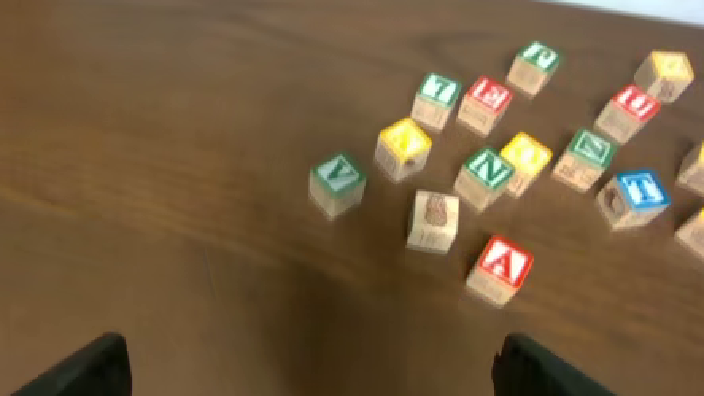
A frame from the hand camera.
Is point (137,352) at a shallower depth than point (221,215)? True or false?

true

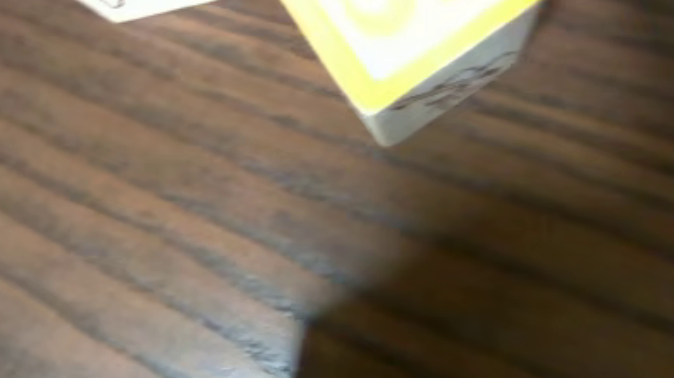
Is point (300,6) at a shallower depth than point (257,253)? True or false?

true

